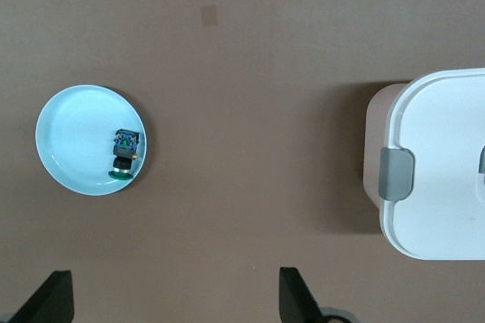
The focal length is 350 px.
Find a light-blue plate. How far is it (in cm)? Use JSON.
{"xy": [82, 116], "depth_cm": 57.7}
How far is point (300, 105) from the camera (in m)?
0.554
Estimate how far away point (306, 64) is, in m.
0.540
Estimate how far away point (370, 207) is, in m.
0.582
